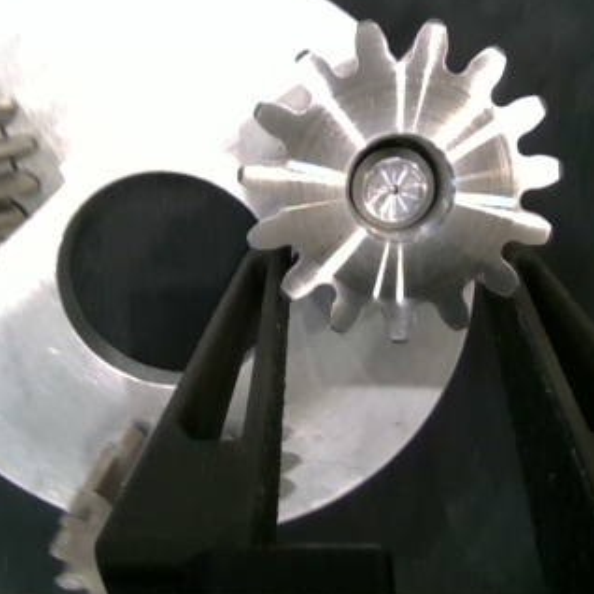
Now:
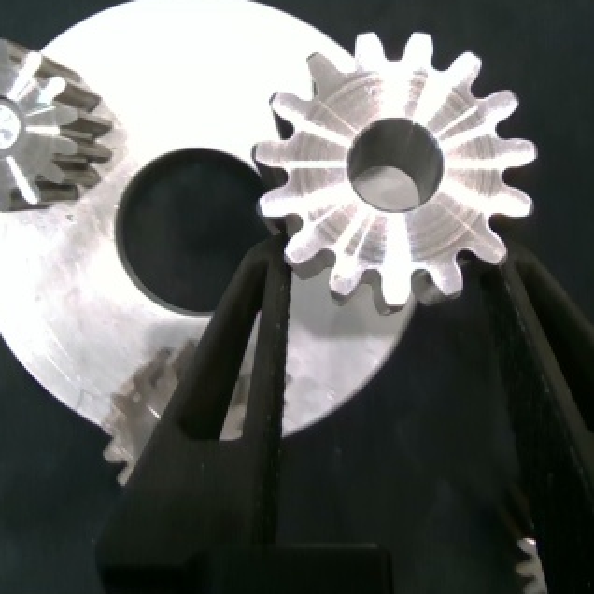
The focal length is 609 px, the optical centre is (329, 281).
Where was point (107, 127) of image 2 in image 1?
[30, 149]
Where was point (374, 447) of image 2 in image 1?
[402, 526]
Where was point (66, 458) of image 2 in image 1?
[31, 533]
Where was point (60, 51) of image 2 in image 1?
out of view
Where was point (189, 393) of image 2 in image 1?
on the gripper
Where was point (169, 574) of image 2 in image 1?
on the gripper
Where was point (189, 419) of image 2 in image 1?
on the gripper
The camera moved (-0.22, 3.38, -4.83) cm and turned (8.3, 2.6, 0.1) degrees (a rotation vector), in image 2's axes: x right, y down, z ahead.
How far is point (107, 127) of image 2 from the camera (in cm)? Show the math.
Match in image 1: (30, 149)
Lens distortion: small
Without the rotation = (30, 149) rotated by (-8.3, -2.6, -0.1) degrees = (1, 238)
Parallax in y = 238 − 127 = 111 px
Pixels from centre = 238 − 281 = -43 px
Depth = (focal length × move down − pixels from centre × move ahead) / parallax = (609 × 3.38 − (-43) × (-4.83)) / 111 = (2058.42 − 207.69) / 111 = 1850.73 / 111 = 16.7 cm
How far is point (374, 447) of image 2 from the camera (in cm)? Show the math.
Match in image 1: (402, 526)
Lens distortion: small
Without the rotation = (402, 526) rotated by (-8.3, -2.6, -0.1) degrees = (379, 634)
Parallax in y = 634 − 447 = 187 px
Pixels from centre = 634 − 281 = 353 px
Depth = (focal length × move down − pixels from centre × move ahead) / parallax = (609 × 3.38 − 353 × (-4.83)) / 187 = (2058.42 − (-1704.99)) / 187 = 3763.41 / 187 = 20.1 cm
